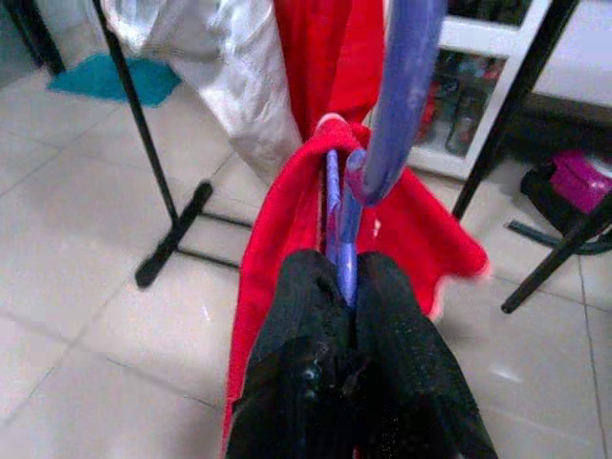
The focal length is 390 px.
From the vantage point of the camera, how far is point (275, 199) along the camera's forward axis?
0.14 m

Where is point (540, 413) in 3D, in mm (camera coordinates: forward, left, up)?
(759, -466, -374)

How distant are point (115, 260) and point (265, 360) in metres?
1.06

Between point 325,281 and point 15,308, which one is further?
point 15,308

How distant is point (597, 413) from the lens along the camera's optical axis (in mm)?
760

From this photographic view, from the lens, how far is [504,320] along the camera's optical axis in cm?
90.1

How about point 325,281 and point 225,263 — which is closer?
point 325,281

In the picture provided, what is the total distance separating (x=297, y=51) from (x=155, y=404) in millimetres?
703

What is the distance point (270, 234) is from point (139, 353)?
2.666 feet

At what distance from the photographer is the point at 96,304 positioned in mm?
914

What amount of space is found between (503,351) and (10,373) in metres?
1.06

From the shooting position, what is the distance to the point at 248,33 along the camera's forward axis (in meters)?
0.46

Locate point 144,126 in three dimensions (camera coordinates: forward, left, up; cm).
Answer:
(79.5, 33.4, 20.4)

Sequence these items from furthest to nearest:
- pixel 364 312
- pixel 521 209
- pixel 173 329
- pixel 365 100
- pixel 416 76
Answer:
1. pixel 521 209
2. pixel 173 329
3. pixel 365 100
4. pixel 364 312
5. pixel 416 76

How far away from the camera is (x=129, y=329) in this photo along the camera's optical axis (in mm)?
867

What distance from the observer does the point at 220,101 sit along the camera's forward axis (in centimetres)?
57.6

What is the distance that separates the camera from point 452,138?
1.10 meters

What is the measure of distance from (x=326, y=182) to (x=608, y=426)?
3.058 ft

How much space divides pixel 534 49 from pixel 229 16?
1.270ft

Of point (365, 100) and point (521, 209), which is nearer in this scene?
point (365, 100)

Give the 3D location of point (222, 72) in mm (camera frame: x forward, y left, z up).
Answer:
(541, 118, 216)

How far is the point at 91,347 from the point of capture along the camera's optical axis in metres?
0.84

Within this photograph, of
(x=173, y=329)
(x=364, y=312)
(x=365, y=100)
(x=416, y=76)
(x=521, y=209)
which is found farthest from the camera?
(x=521, y=209)
